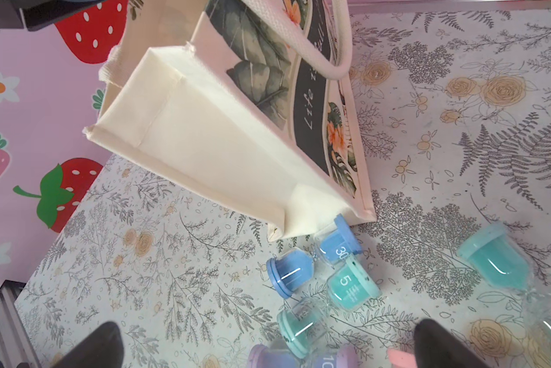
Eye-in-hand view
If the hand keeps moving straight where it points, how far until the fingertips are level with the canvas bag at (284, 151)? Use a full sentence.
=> The approach depth from the fingertips to the canvas bag at (284, 151) is about 14.2 centimeters.
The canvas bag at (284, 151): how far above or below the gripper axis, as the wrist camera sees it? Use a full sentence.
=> On the wrist cam picture, the canvas bag at (284, 151) is away from where the fingers aim, vertically, by 0.1 centimeters up.
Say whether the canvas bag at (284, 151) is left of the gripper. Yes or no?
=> No
